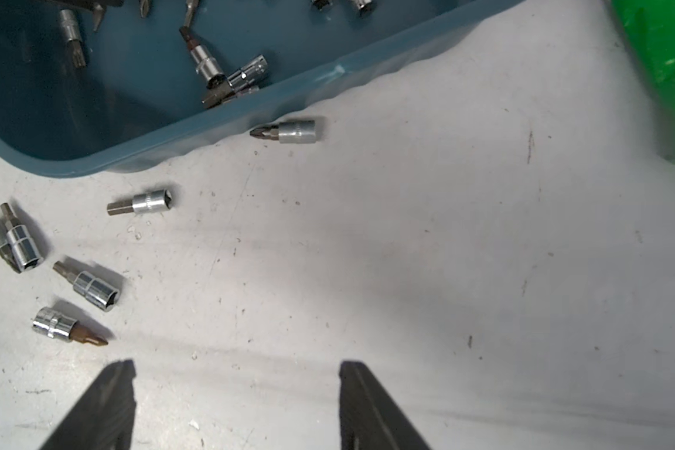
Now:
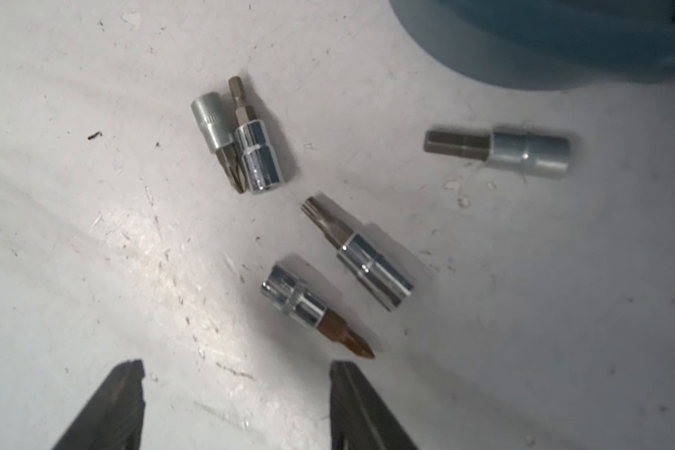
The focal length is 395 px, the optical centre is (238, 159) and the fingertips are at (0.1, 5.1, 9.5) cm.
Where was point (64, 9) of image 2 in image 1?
out of view
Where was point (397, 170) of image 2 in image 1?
[103, 230]
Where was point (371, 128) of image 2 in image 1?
[87, 210]
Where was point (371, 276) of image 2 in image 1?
[89, 294]
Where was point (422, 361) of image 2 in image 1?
[136, 335]
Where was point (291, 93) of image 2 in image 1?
[41, 203]
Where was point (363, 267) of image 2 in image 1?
[85, 291]
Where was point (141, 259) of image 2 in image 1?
out of view
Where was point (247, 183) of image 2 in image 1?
[19, 265]
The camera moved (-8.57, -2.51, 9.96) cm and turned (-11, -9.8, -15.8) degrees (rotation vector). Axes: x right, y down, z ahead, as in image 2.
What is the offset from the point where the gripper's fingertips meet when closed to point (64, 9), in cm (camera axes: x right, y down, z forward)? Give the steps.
In image 1: out of view, so can't triangulate
Depth ≈ 16.5 cm
Right of the camera ≈ -7.3 cm
Down from the camera ≈ -5.9 cm
From the fingertips = (right, down, depth) - fingertips = (-7.3, -5.9, 16.5) - (0.1, 5.1, 9.5) = (-7.4, -11.0, 7.0) cm
If I closed now, would that point be between the fingertips? no
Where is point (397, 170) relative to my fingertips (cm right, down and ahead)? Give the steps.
In image 1: (103, 230)
Lens distortion: small
Corrected for the turn = (103, 230) rotated by (11, 9.8, 15.8) degrees = (172, 124)
Parallax in x = 172 - 397 = -225 px
Pixels from centre = 172 - 238 = -66 px
Depth = (focal length · move right - pixels from centre · move ahead) / parallax = (395 · (-8.57) - (-66) · 9.96) / (-225) = (-3385.15 - (-657.36)) / (-225) = -2727.79 / (-225) = 12.1 cm
Right of the camera = (x - centre x) · depth / focal length = (397 - 238) · 12.1 / 395 = 4.9 cm
Down from the camera = (y - centre y) · depth / focal length = (170 - 159) · 12.1 / 395 = 0.3 cm
From the fingertips = (right, down, depth) - fingertips = (4.9, 0.3, 12.1) - (0.1, 5.1, 9.5) = (4.8, -4.8, 2.6) cm
If I closed now, would that point be between the fingertips? no
